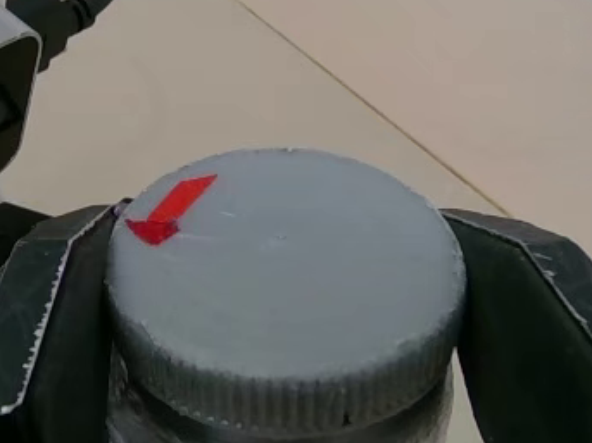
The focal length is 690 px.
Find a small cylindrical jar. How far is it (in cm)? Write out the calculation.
Pixel: (287, 287)
Opposite edges: (117, 321), (449, 371)
Span in the image = sqrt((449 - 117)^2 + (371 - 321)^2) = 336 px
True span: about 4.0 cm
Distance = focal length * true span / span in the image = 690 * 4.0 / 336 = 8.2 cm
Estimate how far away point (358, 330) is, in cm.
7.6
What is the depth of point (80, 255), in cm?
8.1
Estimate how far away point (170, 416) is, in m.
0.080
